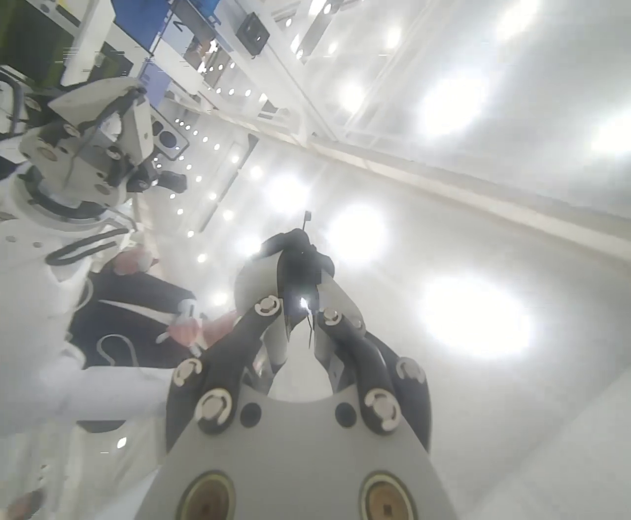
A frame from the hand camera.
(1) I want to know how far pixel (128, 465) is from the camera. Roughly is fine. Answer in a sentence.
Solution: The distance from the camera to pixel (128, 465) is 433 centimetres.
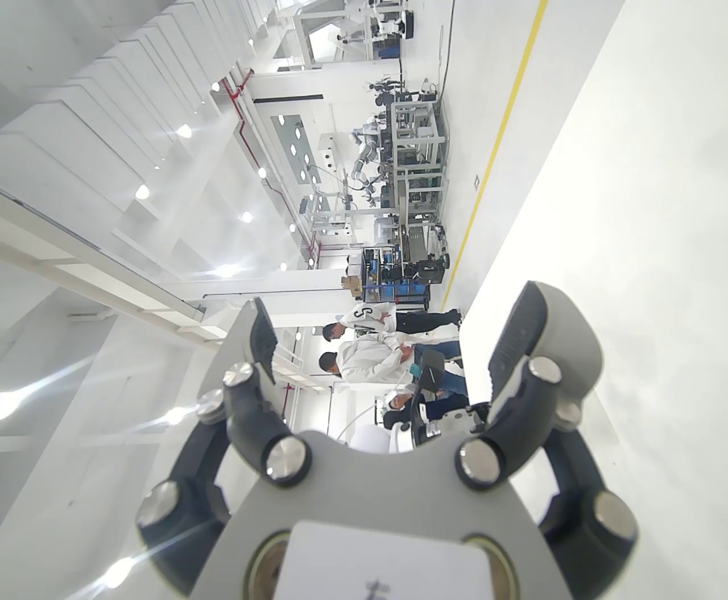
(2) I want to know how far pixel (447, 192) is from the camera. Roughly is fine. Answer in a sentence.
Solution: The distance from the camera to pixel (447, 192) is 378 centimetres.
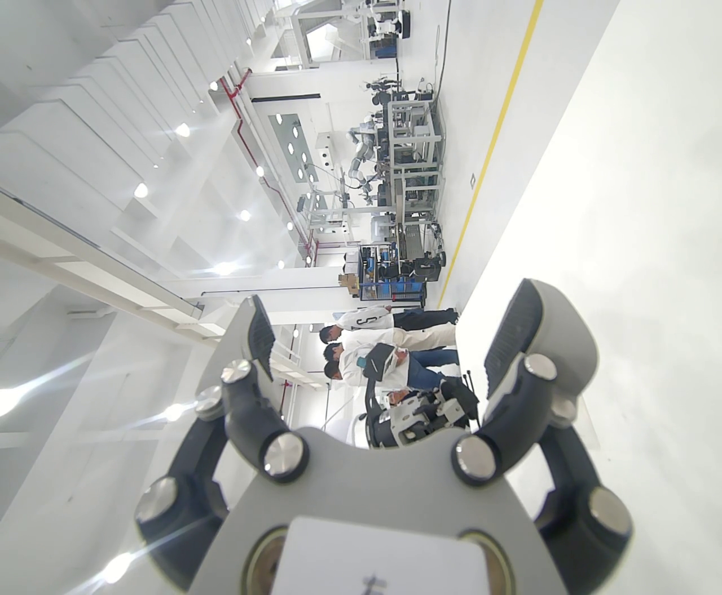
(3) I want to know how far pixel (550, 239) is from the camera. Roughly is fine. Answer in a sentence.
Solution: The distance from the camera to pixel (550, 239) is 36 centimetres.
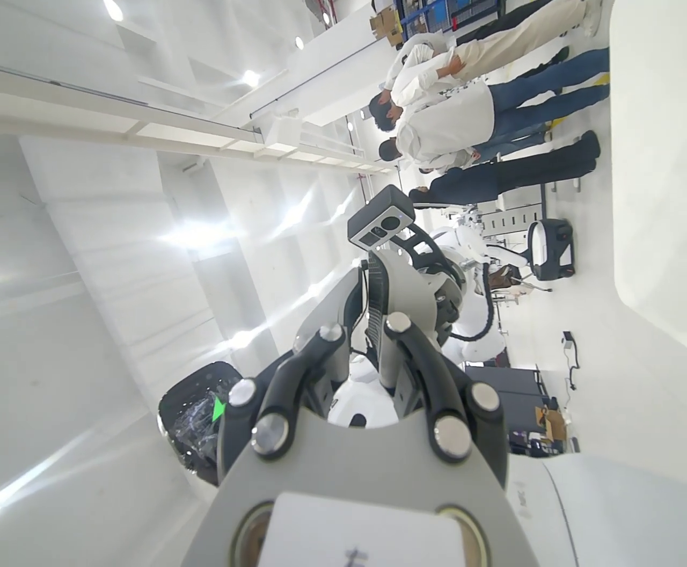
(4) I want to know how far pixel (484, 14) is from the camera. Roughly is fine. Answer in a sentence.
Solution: The distance from the camera to pixel (484, 14) is 361 centimetres.
